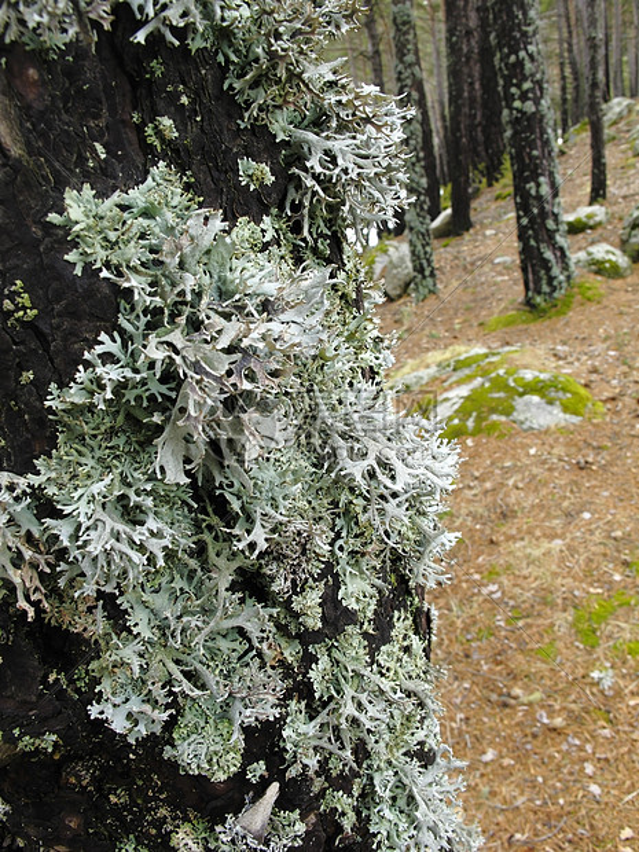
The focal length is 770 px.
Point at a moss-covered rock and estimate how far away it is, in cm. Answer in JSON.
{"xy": [502, 395], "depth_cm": 345.9}
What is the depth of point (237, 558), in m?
1.352
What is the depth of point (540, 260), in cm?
427.8
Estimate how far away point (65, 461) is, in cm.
129.5
